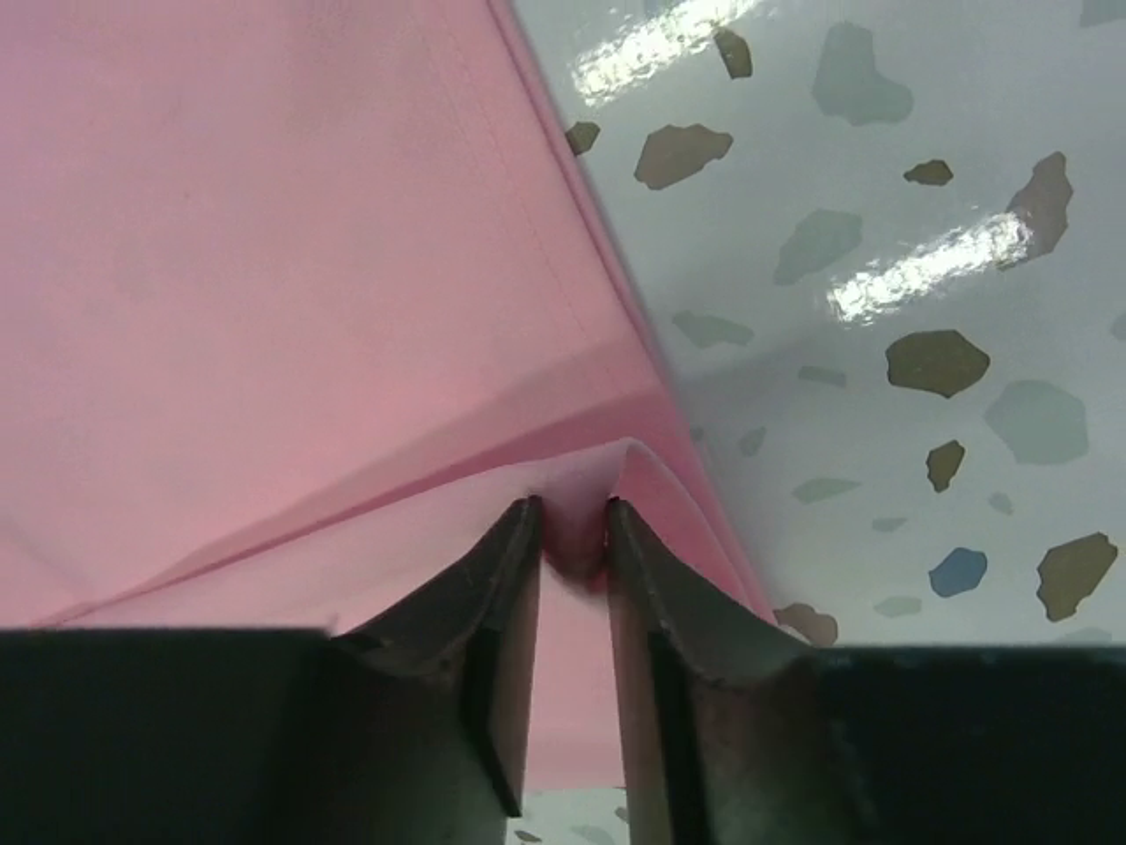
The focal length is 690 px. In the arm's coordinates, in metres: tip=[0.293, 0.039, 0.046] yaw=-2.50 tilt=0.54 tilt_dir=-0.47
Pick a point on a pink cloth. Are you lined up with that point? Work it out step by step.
Pink cloth: pixel (319, 317)
Going straight down, the gripper lands at: (582, 495)
Gap right in the picture ≈ -0.079 m
Gap up in the picture ≈ 0.031 m
Picture right, in the arm's axes = (cos(yaw), sin(yaw)) = (cos(-2.50), sin(-2.50)) = (-0.801, -0.598)
Picture up, in the arm's axes = (-sin(yaw), cos(yaw)) = (0.598, -0.801)
Move = gap right × picture right + gap up × picture up = -0.079 × (-0.801, -0.598) + 0.031 × (0.598, -0.801) = (0.082, 0.022) m
Target = tip + move = (0.293, 0.039) + (0.082, 0.022) = (0.375, 0.061) m
Distance to move = √(0.082² + 0.022²) = 0.085 m
Lined up (within 0.02 m)? 0.085 ≥ 0.02, so no
